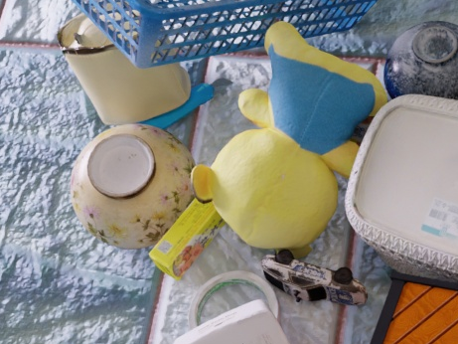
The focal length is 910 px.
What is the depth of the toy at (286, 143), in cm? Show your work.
Edge pixels: (338, 57), (241, 240)
True size ≈ 20.3 cm
Size in pixels = √((338 − 241)² + (240 − 57)²) = 207 px
Depth = focal length × true size ÷ size in pixels = 910 × 20.3 ÷ 207 = 89.2 cm
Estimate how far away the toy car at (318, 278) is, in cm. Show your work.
Edge pixels: (261, 266), (367, 297)
True size ≈ 11.1 cm
Size in pixels = √((367 − 261)² + (297 − 266)²) = 110 px
Depth = focal length × true size ÷ size in pixels = 910 × 11.1 ÷ 110 = 91.8 cm
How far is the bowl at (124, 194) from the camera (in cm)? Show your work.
Edge pixels: (70, 192), (194, 192)
True size ≈ 13.3 cm
Size in pixels = 194 − 70 = 124 px
Depth = focal length × true size ÷ size in pixels = 910 × 13.3 ÷ 124 = 97.6 cm
